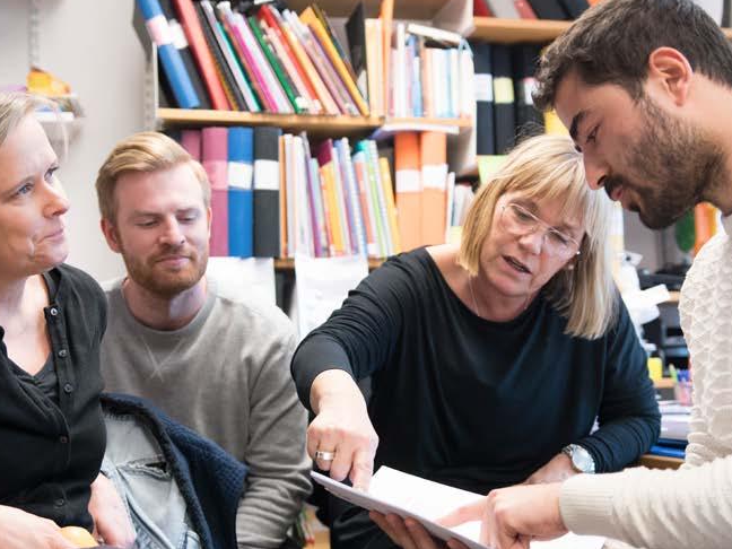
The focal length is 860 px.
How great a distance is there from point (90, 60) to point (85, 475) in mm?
1700

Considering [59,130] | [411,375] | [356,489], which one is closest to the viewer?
[356,489]

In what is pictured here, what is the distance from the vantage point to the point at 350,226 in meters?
2.46

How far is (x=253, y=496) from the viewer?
1.78 metres

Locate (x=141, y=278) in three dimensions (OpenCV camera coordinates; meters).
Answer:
(-0.49, 0.01, 1.86)

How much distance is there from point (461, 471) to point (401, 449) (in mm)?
124

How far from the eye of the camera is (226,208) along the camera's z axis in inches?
92.4

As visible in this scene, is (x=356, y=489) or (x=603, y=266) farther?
(x=603, y=266)

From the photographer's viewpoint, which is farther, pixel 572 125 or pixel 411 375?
pixel 411 375

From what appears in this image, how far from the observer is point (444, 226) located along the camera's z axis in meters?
2.51

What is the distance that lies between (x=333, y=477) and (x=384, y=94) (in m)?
1.47

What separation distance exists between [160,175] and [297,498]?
2.50 ft

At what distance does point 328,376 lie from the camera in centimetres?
133

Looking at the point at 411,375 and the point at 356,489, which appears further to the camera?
the point at 411,375

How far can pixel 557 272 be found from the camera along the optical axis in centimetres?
172

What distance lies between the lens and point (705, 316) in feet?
4.02

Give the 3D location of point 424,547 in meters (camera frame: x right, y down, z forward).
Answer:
(0.08, 0.39, 1.22)

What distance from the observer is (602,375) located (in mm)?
1750

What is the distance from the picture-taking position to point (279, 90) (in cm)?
239

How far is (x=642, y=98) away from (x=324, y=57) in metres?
1.45

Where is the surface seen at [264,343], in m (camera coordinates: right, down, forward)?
(-0.23, 0.15, 1.90)

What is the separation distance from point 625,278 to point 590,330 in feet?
3.09

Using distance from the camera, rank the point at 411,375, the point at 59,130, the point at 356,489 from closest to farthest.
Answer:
the point at 356,489
the point at 411,375
the point at 59,130
